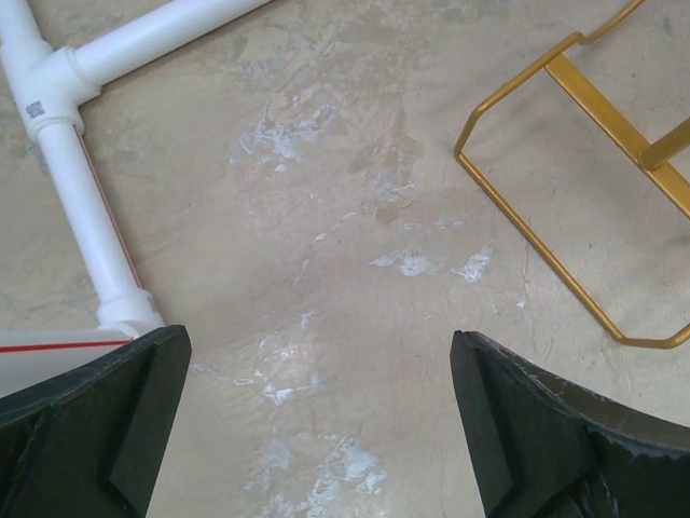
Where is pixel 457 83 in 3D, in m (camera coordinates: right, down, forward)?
(0.072, -0.112, 0.297)

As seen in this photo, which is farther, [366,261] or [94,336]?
[366,261]

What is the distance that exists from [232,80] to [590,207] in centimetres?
24.4

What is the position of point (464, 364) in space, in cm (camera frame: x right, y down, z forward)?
(3.4, 3.0, 13.4)

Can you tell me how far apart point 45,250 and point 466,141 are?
11.36 inches

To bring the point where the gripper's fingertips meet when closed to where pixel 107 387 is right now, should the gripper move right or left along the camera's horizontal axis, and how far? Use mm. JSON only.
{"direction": "left", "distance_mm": 41}

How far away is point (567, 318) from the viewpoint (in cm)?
26.9

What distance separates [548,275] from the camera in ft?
0.899

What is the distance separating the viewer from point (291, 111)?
30.6cm

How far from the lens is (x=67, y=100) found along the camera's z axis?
30.0 cm

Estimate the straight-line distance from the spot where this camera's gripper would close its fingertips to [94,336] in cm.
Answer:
13.2

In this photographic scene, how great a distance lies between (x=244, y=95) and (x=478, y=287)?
198 mm

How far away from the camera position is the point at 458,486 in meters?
0.263

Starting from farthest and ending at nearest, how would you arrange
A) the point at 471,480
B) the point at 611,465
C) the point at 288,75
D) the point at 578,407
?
the point at 288,75 > the point at 471,480 > the point at 578,407 > the point at 611,465

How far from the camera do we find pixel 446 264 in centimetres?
28.1

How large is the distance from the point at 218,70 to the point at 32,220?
165 millimetres

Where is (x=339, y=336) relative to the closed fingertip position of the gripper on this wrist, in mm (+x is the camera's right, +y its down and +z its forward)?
(5, 21, 134)

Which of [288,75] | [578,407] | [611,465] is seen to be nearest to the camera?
[611,465]

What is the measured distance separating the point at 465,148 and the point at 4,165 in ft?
1.046

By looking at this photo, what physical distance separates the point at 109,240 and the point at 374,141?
176 mm

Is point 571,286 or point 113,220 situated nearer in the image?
point 571,286

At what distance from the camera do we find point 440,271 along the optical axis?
28.1cm

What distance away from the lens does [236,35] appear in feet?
1.045

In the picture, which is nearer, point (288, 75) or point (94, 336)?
point (94, 336)

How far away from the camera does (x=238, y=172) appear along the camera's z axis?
30.4 centimetres

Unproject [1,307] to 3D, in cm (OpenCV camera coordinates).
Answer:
(-23.3, 3.3, 31.0)

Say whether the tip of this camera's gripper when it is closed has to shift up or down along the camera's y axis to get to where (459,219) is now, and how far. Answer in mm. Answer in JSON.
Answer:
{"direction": "up", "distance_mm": 50}
